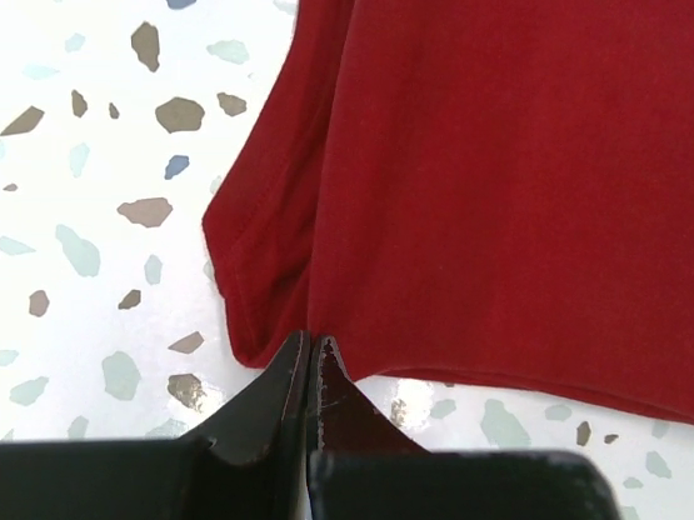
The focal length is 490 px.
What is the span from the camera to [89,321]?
0.621 ft

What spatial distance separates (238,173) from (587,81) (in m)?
0.140

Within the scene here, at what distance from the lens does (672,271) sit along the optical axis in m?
0.197

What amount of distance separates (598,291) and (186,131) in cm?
17.6

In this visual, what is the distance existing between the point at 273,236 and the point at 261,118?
48mm

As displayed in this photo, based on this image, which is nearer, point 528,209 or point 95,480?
point 95,480

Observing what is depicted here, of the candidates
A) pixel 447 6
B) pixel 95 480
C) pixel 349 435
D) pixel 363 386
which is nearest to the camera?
pixel 95 480

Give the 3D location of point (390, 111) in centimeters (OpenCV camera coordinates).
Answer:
(1.6, -5.3, 17.4)

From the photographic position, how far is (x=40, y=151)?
189 millimetres

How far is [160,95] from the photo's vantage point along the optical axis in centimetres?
19.3

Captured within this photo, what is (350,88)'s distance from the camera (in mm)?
169

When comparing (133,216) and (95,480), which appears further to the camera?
(133,216)

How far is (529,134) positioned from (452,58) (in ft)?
0.137

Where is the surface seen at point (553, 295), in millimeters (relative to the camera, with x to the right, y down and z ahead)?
(81, 14, 193)

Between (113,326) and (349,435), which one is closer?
(349,435)

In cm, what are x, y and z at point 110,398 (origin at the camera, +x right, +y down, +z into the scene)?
(-9.4, 5.5, 19.0)

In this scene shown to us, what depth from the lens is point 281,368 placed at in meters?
0.111

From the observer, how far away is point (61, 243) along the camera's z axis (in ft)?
0.620

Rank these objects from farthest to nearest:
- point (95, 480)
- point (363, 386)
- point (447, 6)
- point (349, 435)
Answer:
point (363, 386) > point (447, 6) > point (349, 435) > point (95, 480)

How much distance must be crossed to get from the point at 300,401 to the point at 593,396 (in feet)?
0.522

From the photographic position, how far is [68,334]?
0.189m

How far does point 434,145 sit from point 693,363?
0.138 metres

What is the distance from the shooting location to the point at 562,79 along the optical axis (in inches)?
7.43
